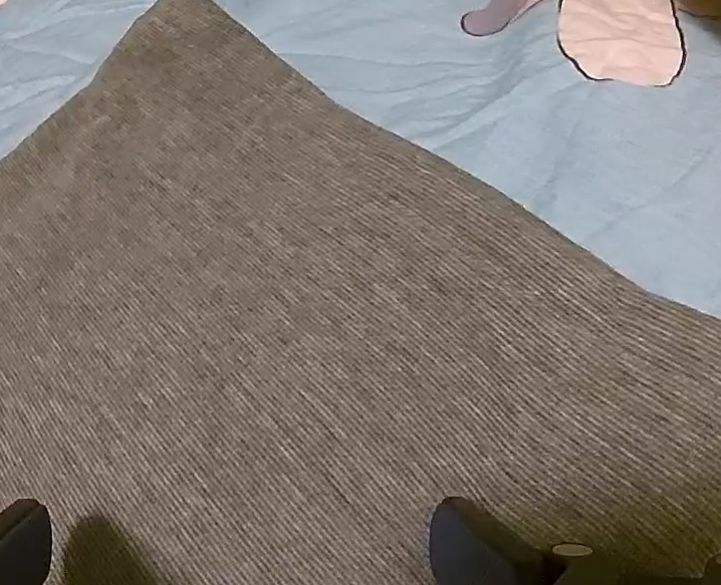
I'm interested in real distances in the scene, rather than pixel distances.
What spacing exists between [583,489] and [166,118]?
181mm

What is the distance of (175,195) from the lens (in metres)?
0.222

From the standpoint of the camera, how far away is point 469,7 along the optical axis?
285 mm

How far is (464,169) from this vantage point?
0.220m

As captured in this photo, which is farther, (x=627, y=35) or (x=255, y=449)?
(x=627, y=35)

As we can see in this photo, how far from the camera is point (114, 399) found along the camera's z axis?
0.582 feet

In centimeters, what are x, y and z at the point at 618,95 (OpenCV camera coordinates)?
(8.5, -6.4, 22.9)

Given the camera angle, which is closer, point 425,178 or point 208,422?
point 208,422

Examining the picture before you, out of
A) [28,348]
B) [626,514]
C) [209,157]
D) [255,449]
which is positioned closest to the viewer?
[626,514]

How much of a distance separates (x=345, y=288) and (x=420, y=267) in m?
0.019

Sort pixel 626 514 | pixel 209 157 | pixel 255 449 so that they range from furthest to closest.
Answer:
pixel 209 157 → pixel 255 449 → pixel 626 514

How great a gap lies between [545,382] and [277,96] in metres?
0.135

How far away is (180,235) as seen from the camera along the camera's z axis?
0.210 meters

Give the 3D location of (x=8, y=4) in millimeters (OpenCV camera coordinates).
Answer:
(-218, -190, 418)

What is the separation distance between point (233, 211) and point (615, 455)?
12.5 cm

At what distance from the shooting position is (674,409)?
0.148 metres

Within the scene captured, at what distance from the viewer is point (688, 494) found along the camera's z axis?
135 millimetres

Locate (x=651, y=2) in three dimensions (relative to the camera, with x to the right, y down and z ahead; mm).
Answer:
(115, -112, 260)

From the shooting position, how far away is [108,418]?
0.174m

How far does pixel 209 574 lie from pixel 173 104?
6.53 inches

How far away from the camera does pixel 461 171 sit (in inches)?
8.27

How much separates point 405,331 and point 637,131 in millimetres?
103

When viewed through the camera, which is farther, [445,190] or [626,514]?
[445,190]
